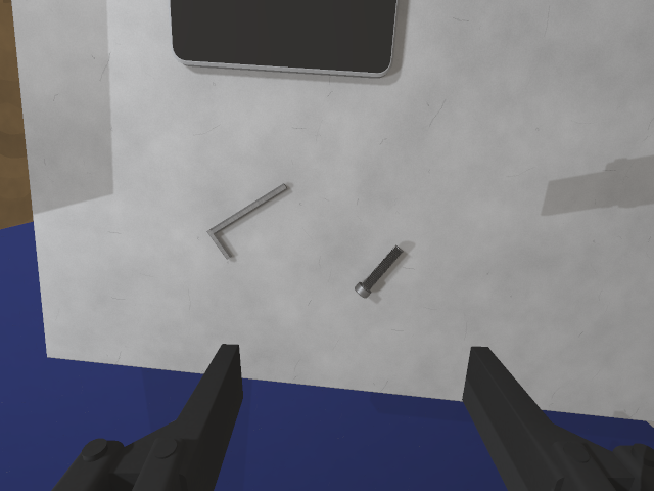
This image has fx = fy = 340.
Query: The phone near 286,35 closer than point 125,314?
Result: Yes.
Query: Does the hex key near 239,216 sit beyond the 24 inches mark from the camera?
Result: No.
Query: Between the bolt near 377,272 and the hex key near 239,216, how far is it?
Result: 4.3 inches.
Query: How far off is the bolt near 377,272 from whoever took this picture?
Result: 10.0 inches.
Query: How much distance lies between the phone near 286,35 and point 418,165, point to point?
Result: 4.7 inches.
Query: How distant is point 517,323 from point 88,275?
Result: 13.4 inches.
